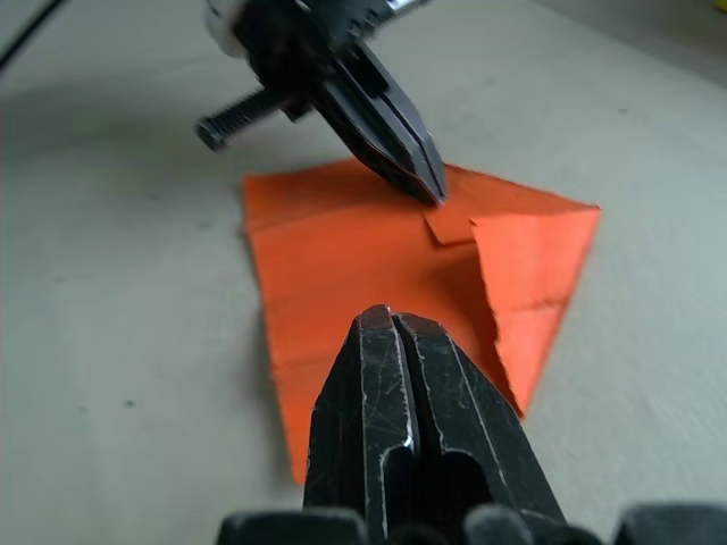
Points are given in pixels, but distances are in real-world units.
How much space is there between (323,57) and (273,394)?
0.12 metres

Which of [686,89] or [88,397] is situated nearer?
[88,397]

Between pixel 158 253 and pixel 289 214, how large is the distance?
6.2 cm

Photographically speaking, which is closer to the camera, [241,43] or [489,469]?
[489,469]

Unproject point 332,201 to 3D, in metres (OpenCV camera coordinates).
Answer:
(-0.015, -0.033, 0.215)

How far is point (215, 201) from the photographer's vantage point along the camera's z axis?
221mm

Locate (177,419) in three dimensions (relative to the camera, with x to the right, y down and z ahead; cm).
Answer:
(-6.5, 5.2, 15.4)

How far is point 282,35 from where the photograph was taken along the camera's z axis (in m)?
0.17

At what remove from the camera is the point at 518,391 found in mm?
149

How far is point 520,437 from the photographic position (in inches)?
2.48

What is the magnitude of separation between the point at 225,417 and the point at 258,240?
0.08m

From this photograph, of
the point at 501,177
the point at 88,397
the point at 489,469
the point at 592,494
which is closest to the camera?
the point at 489,469

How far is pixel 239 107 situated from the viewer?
0.566ft

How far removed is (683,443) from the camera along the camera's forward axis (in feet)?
0.45

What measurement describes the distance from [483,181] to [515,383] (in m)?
0.11

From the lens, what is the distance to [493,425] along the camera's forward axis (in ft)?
0.21

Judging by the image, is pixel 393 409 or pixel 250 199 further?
pixel 250 199

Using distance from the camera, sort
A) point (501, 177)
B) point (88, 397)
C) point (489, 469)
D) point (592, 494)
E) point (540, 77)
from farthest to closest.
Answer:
point (540, 77), point (501, 177), point (88, 397), point (592, 494), point (489, 469)

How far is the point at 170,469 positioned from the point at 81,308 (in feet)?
0.28

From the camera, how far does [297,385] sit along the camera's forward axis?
15.9 centimetres

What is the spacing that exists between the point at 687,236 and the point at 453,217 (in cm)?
9.8

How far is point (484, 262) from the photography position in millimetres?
157

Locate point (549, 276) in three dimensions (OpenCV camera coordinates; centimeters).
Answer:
(7.2, 0.3, 17.1)
